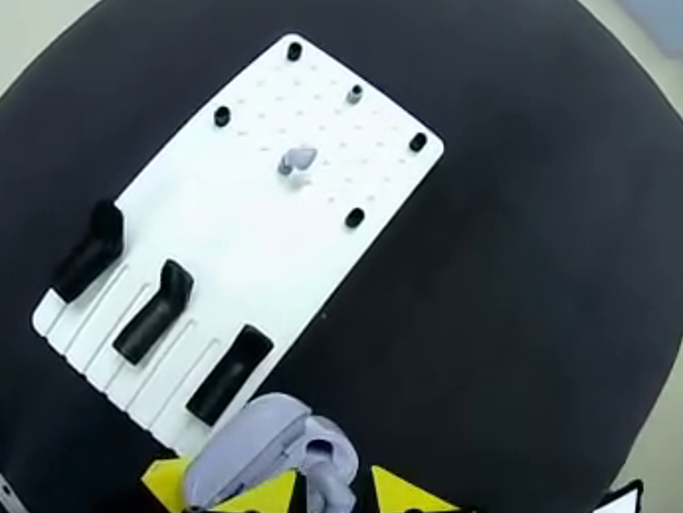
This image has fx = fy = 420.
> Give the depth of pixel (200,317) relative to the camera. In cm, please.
25.8
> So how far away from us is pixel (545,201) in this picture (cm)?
33.3
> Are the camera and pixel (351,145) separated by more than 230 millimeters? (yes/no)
Yes
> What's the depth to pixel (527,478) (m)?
0.281
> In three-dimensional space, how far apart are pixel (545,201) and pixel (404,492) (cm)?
30.6
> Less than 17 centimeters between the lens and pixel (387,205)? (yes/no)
No
